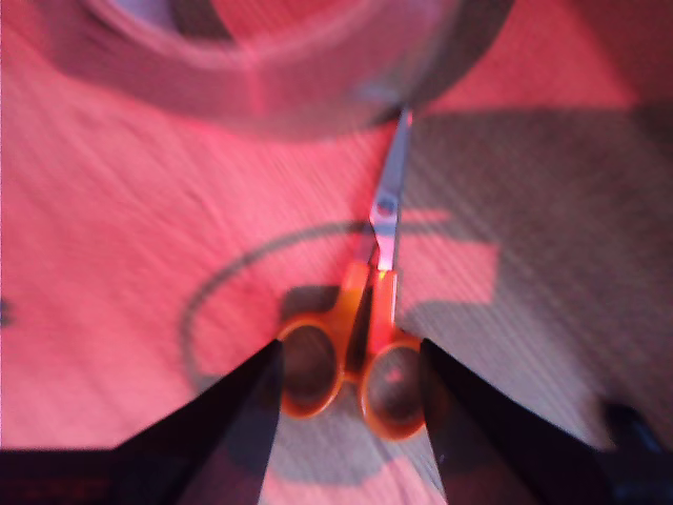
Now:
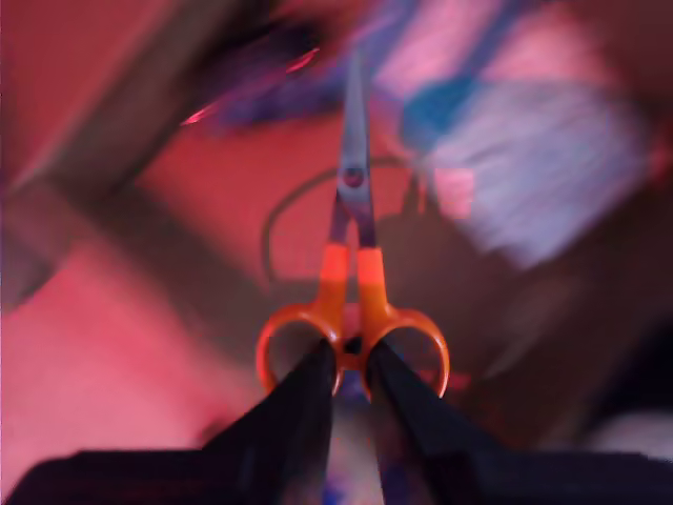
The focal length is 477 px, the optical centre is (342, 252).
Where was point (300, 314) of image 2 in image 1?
moved
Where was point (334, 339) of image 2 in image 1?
moved
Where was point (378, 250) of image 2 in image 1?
moved
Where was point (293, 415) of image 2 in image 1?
on the gripper
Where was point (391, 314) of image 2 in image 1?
moved
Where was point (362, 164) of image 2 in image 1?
moved
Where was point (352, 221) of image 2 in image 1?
moved
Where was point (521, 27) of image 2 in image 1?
out of view
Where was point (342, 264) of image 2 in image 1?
moved
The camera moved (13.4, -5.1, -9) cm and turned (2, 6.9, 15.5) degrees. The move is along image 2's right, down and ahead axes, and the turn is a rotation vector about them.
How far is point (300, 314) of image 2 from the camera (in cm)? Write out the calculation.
Same point in image 1: it moved, so can't triangulate
Depth by eye ~ 12.4 cm
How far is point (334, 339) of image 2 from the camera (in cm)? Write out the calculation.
Same point in image 1: it moved, so can't triangulate
Depth by eye ~ 12.0 cm
